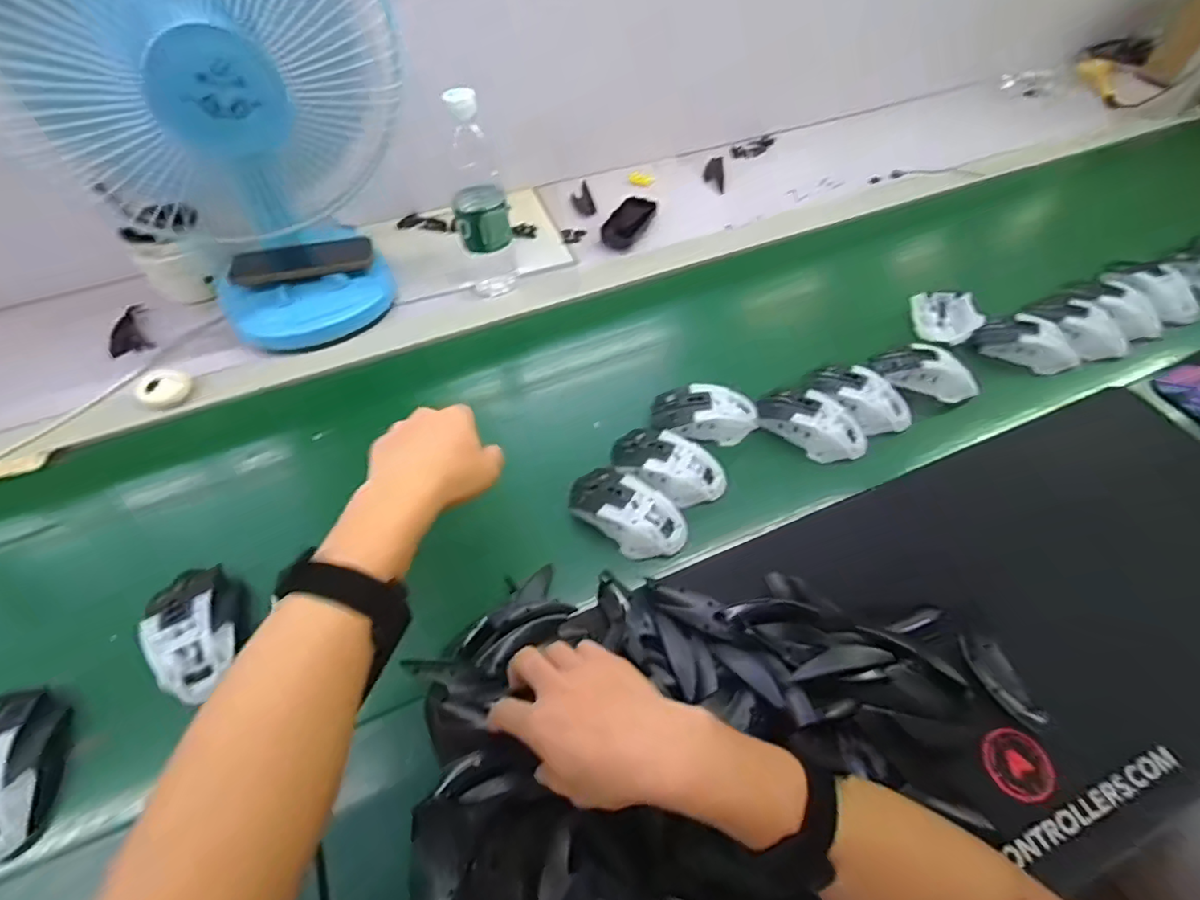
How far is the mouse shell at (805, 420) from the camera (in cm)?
59.2
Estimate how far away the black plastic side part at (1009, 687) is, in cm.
44.7
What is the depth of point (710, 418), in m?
0.577
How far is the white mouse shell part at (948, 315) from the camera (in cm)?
68.4
